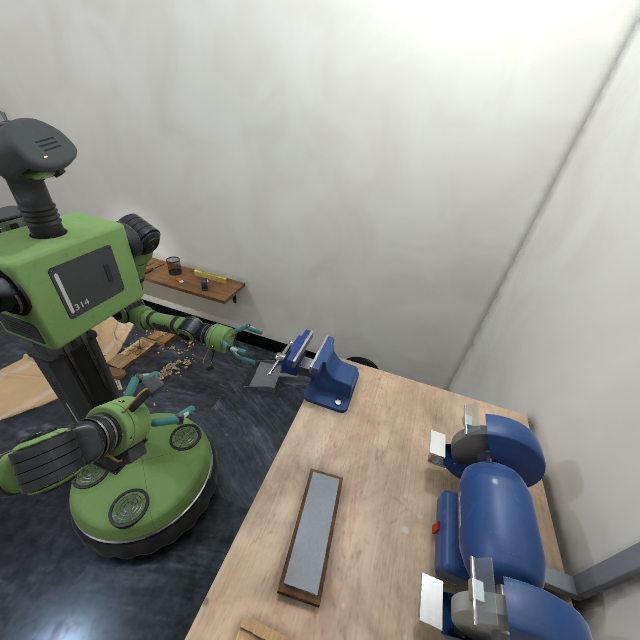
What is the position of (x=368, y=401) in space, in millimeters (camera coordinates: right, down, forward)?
(140, 234, 888)

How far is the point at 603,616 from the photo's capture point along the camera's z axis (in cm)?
51.2

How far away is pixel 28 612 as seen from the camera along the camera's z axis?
1.098 m

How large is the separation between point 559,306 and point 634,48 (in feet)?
2.608

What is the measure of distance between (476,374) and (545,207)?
0.772 m

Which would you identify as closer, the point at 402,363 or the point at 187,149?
the point at 187,149

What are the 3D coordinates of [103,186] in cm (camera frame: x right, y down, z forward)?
(-138.7, -85.6, 197.7)

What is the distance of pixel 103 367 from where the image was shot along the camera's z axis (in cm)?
107.6

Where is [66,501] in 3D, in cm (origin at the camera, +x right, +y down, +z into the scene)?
(-113.8, 81.5, 138.5)

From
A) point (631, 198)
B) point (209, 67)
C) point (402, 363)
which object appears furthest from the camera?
point (402, 363)

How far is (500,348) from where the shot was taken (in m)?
1.283

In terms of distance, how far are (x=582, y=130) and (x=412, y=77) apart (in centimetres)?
64.1

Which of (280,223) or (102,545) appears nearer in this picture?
(102,545)

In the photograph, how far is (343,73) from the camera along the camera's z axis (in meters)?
1.249

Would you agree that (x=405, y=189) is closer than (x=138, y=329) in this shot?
Yes

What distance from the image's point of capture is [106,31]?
4.795 ft

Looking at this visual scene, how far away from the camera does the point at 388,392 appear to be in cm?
92.2

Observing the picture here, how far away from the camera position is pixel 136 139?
5.636 ft

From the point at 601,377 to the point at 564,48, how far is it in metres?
1.096

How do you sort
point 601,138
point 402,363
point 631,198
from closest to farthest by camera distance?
point 631,198 → point 601,138 → point 402,363

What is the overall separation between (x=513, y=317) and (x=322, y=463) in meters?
0.990

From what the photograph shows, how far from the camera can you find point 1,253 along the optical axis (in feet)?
2.014

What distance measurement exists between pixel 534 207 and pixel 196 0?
1.644 meters
